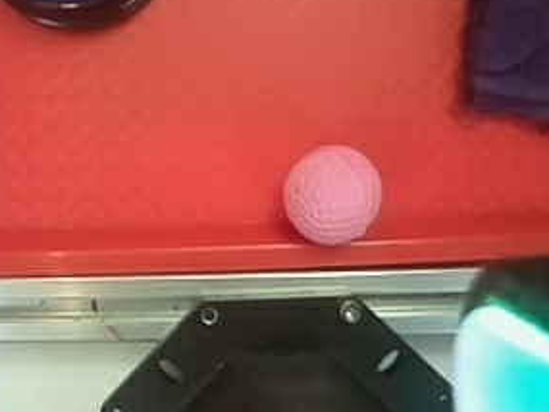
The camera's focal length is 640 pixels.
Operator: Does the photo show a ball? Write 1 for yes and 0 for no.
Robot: 1
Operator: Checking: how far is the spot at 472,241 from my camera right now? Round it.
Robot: about 29 centimetres
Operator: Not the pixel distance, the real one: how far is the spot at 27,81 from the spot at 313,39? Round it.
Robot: about 13 centimetres
